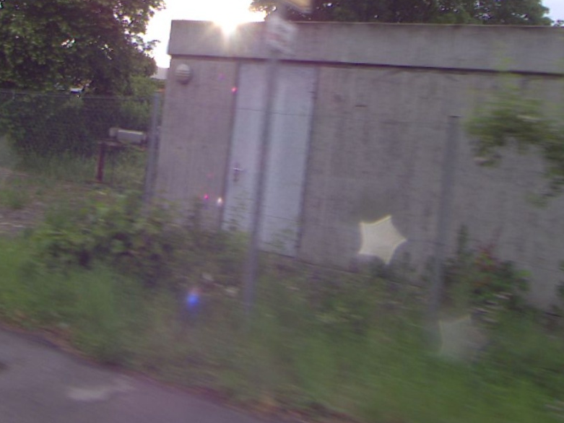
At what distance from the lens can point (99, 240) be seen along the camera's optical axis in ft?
20.2

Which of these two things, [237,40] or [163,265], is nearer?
[163,265]

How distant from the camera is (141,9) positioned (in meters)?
20.2

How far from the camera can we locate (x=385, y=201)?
9216 mm

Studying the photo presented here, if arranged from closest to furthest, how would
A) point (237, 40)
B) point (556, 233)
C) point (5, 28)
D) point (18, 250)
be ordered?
point (18, 250), point (556, 233), point (237, 40), point (5, 28)

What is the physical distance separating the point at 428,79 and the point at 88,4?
43.2 ft

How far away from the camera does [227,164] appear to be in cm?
1017

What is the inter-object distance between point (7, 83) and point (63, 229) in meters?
16.0

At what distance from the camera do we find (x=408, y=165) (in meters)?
9.07

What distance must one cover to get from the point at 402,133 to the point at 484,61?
1.26 metres

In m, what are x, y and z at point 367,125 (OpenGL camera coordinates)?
(1.07, 1.08, -9.28)

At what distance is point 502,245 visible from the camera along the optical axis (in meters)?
8.65

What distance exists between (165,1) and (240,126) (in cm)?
1213

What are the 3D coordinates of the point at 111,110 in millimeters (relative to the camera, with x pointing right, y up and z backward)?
(-5760, 3267, -23385)

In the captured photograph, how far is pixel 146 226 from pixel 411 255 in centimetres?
384

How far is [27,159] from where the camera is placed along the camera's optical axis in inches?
791

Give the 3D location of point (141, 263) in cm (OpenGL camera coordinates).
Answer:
(-119, -42, -597)

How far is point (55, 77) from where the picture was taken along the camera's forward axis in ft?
65.3

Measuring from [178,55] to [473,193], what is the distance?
4.66 m

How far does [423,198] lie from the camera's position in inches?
355

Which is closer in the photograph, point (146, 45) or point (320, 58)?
point (320, 58)

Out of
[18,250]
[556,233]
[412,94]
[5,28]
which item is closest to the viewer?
[18,250]
